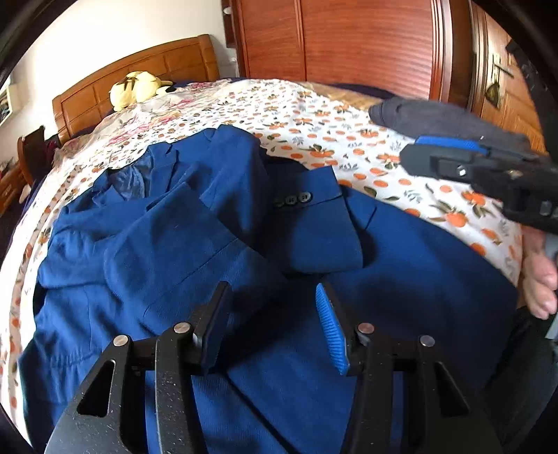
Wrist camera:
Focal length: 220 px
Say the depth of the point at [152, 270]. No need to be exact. 139 millimetres.
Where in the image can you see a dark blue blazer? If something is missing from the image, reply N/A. [216, 244]
